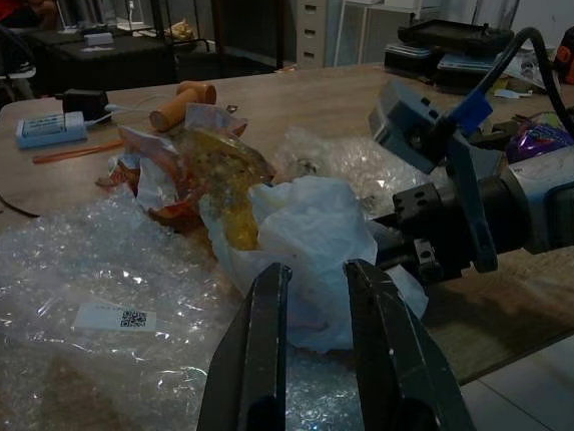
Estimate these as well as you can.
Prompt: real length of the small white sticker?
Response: Physically, the small white sticker is about 4.4 cm in length.

